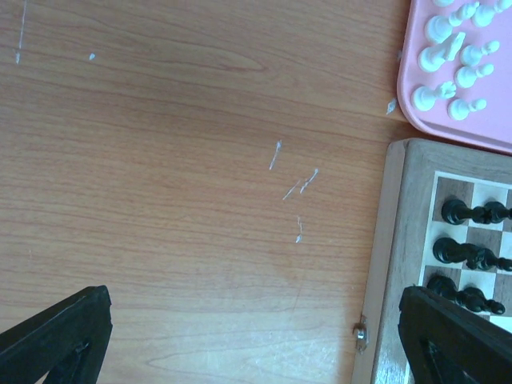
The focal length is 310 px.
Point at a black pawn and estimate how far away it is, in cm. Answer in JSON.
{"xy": [456, 212], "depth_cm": 20.6}
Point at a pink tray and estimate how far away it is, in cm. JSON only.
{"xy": [486, 128], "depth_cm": 24.3}
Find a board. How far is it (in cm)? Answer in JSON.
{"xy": [427, 172], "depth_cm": 21.0}
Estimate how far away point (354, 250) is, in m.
0.23
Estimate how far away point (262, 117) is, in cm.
21.1
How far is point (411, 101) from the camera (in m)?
0.23
